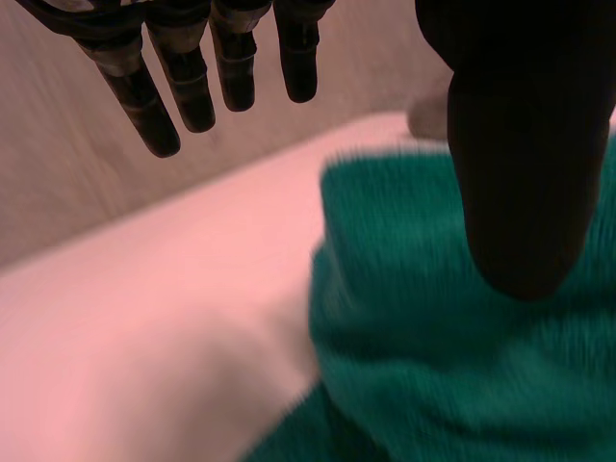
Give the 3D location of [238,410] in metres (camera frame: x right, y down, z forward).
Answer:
(-0.041, 0.103, 0.220)

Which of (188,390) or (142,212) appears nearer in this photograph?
(188,390)

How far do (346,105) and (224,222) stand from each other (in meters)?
0.537

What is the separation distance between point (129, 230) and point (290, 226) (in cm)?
26.8

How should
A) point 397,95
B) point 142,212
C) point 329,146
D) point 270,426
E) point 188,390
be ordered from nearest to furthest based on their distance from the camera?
1. point 270,426
2. point 188,390
3. point 142,212
4. point 329,146
5. point 397,95

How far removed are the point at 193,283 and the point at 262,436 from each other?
0.192m

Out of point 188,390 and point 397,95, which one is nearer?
point 188,390

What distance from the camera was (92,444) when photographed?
8.64 inches

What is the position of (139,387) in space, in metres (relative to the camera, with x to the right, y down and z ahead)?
(-0.115, 0.103, 0.253)

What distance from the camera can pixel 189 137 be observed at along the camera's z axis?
0.652 m

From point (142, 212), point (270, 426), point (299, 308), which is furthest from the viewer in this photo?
point (142, 212)

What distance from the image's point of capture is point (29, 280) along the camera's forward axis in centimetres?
46.0

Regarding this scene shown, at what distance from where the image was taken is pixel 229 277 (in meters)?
0.359

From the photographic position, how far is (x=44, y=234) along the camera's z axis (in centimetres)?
54.1

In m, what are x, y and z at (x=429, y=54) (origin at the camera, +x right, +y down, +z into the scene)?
(0.344, -0.513, 1.068)

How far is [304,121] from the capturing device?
81.9 cm

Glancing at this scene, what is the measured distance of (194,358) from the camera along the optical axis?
0.877 ft

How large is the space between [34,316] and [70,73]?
34.5 cm

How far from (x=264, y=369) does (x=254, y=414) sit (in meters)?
0.034

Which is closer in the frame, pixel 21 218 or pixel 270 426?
pixel 270 426

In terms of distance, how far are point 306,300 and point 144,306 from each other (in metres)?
0.154

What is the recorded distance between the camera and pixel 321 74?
0.820 metres

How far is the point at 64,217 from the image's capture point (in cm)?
55.2
